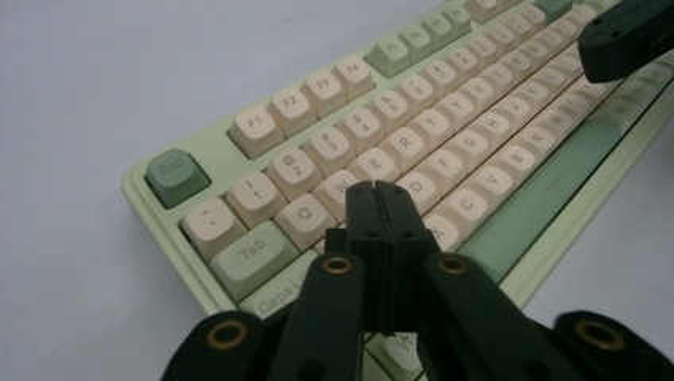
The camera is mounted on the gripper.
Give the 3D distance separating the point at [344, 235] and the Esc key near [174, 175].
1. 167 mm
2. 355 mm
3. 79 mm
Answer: 3
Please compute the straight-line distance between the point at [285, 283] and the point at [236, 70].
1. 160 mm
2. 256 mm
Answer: 1
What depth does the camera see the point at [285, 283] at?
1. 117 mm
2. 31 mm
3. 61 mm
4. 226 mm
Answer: 1
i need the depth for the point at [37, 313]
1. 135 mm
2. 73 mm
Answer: 1
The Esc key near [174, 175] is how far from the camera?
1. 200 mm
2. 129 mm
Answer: 2
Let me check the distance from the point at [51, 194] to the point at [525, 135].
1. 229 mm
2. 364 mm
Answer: 1
